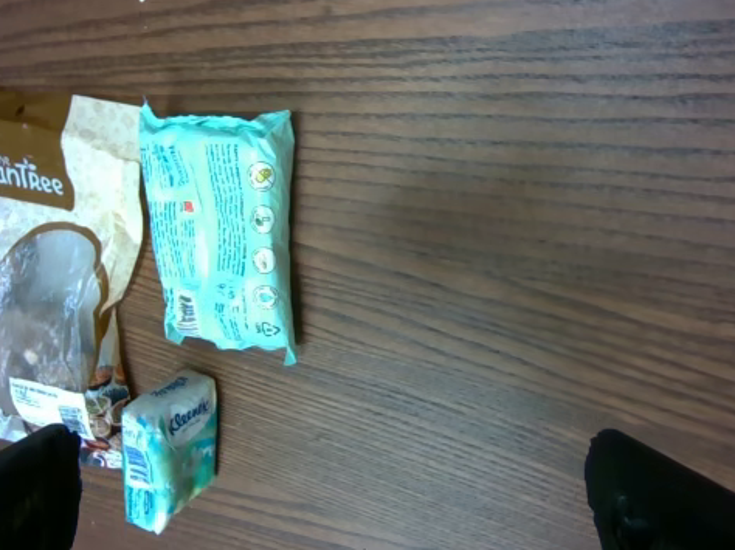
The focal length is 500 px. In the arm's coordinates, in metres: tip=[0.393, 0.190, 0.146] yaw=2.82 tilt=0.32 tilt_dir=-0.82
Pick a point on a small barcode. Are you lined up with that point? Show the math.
Small barcode: pixel (73, 412)
Spot straight below the gripper: (438, 259)
Error right in the picture ~ -0.204 m
Error up in the picture ~ -0.102 m
Picture right, in the arm's axes = (cos(yaw), sin(yaw)) = (cos(2.82), sin(2.82)) = (-0.949, 0.316)
Picture up, in the arm's axes = (-sin(yaw), cos(yaw)) = (-0.316, -0.949)
Move = error right * picture right + error up * picture up = -0.204 * (-0.949, 0.316) + (-0.102) * (-0.316, -0.949) = (0.226, 0.032) m
New position = tip + move = (0.393, 0.190) + (0.226, 0.032) = (0.619, 0.222) m
Distance to move = sqrt(0.226**2 + 0.032**2) = 0.228 m
Lined up (within 0.02 m)? 0.228 >= 0.02, so no
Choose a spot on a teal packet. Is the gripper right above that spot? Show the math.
Teal packet: pixel (214, 157)
Spot straight below the gripper: (438, 259)
Error right in the picture ~ -0.099 m
Error up in the picture ~ 0.046 m
Picture right, in the arm's axes = (cos(yaw), sin(yaw)) = (cos(2.82), sin(2.82)) = (-0.949, 0.316)
Picture up, in the arm's axes = (-sin(yaw), cos(yaw)) = (-0.316, -0.949)
Move = error right * picture right + error up * picture up = -0.099 * (-0.949, 0.316) + 0.046 * (-0.316, -0.949) = (0.079, -0.075) m
New position = tip + move = (0.393, 0.190) + (0.079, -0.075) = (0.472, 0.115) m
Distance to move = sqrt(0.079**2 + (-0.075)**2) = 0.109 m
Lined up (within 0.02 m)? 0.109 >= 0.02, so no
